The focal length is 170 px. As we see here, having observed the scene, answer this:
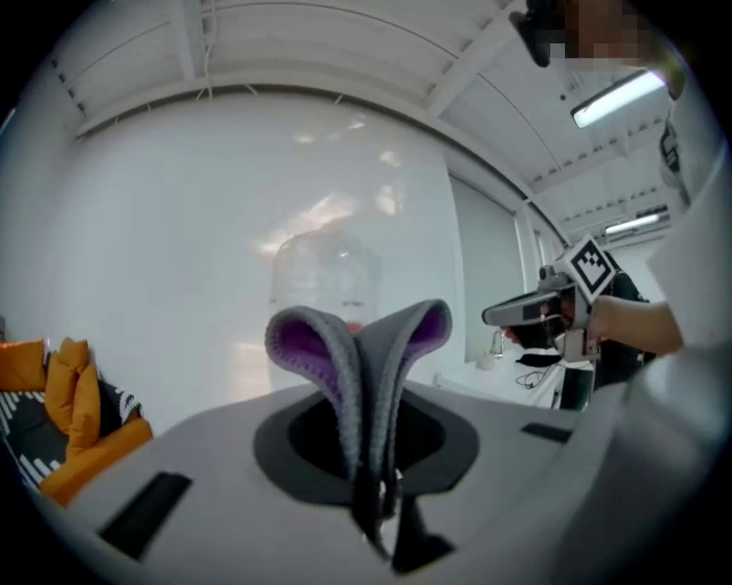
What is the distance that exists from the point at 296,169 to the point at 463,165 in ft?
5.407

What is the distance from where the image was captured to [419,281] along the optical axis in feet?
3.071

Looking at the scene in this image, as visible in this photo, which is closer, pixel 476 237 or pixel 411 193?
pixel 411 193

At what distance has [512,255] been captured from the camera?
5.665 ft

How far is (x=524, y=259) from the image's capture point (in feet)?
5.959

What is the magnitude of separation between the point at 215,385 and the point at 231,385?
79mm

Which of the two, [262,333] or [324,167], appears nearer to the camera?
[262,333]

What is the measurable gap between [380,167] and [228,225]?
0.932 metres

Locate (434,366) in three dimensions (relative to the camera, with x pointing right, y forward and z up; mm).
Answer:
(386, 904, -424)

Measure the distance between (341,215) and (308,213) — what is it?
16.6 centimetres

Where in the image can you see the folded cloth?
[360, 367]

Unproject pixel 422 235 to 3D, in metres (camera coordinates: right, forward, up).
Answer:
(0.340, 0.990, 0.342)

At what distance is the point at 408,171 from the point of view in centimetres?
103.7

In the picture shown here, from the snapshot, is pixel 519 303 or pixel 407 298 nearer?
pixel 519 303

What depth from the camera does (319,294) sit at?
1.126ft

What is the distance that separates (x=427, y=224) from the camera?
3.338 feet

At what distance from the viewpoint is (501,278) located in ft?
5.079

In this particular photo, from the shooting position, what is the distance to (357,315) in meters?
0.404
